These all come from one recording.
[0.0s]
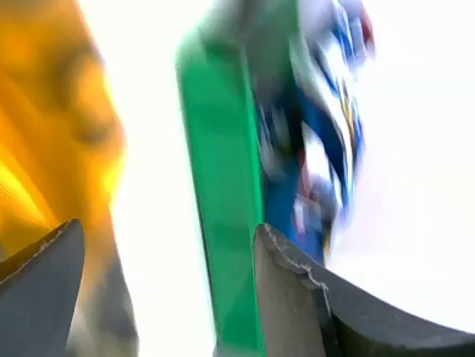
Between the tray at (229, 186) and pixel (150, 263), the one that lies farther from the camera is the tray at (229, 186).
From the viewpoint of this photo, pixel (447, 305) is 63.6 cm away.
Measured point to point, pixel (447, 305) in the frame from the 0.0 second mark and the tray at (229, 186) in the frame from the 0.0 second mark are 38.2 cm apart.
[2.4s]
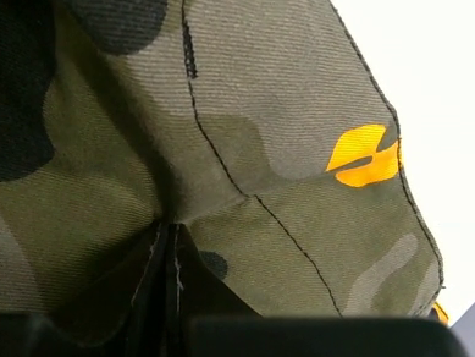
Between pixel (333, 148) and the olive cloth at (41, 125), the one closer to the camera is the olive cloth at (41, 125).
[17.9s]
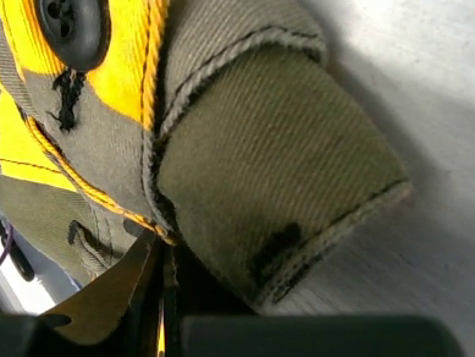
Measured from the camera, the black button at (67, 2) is 6.7 cm away.
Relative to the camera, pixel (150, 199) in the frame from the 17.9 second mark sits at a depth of 8.2 cm.
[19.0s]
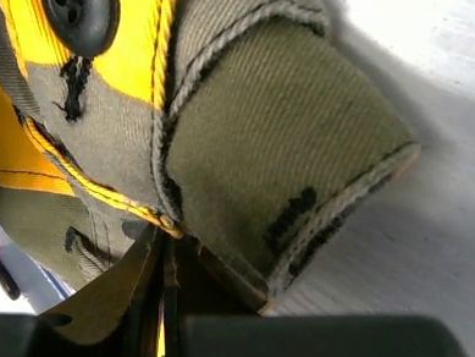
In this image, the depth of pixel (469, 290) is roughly 8.0 cm.
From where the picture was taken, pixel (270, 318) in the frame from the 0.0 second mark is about 12.1 cm away.
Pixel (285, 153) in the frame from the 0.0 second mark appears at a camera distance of 44.9 cm.
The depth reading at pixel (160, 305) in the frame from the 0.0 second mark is 37.2 cm.
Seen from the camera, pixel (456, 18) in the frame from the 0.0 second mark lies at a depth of 56.8 cm.
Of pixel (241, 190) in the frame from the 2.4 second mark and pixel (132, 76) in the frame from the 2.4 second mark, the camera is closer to pixel (132, 76) in the frame from the 2.4 second mark.
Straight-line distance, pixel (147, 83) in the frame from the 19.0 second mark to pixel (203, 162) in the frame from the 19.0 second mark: 1.4 cm.
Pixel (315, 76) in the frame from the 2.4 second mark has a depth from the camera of 12.0 cm.
